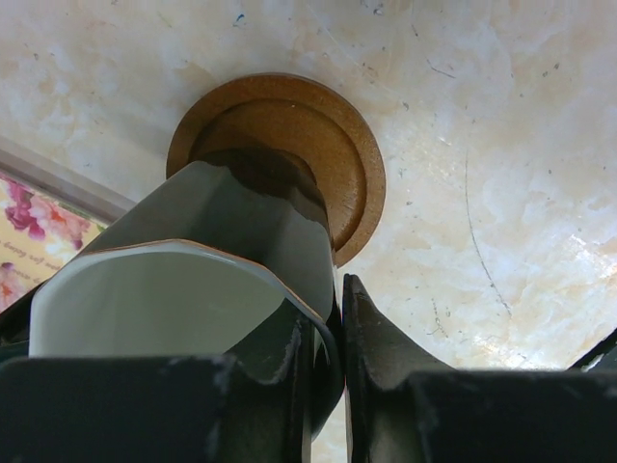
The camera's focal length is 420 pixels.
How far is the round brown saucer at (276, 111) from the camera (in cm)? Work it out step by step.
True size ≈ 10.1 cm
Opposite edges: (194, 104), (382, 202)
Size in pixels = √((382 - 194)² + (202 - 104)²) = 212 px
Depth = focal length · true size / size in pixels = 420 · 10.1 / 212 = 20.0 cm
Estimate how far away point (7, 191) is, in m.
0.222
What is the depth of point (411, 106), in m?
0.197
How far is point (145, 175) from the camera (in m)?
0.219
